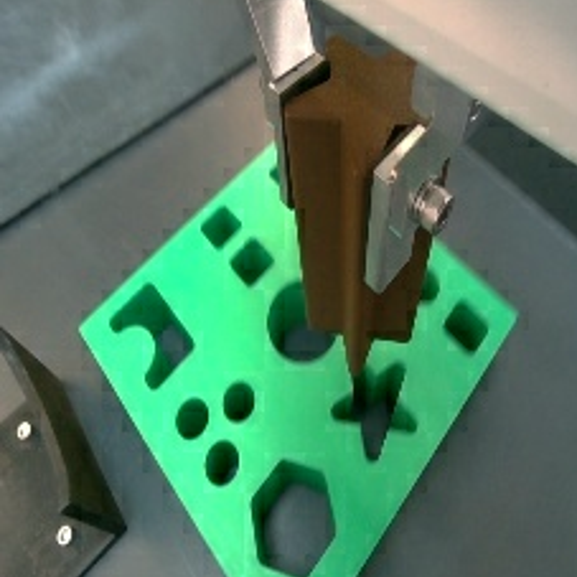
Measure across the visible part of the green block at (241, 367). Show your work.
Actual size ~ 23.8 cm
Opposite edges: (120, 290), (415, 478)
Size in the image = sqrt((415 - 120)**2 + (478 - 290)**2) = 350 px
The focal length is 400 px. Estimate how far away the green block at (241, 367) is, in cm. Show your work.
Depth = focal length * actual size / size in the image = 400 * 23.8 / 350 = 27.2 cm
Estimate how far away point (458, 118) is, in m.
0.095
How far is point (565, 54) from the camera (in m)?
0.062
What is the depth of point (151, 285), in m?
0.308
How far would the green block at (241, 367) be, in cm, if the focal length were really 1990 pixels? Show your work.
Depth = focal length * actual size / size in the image = 1990 * 23.8 / 350 = 135.3 cm
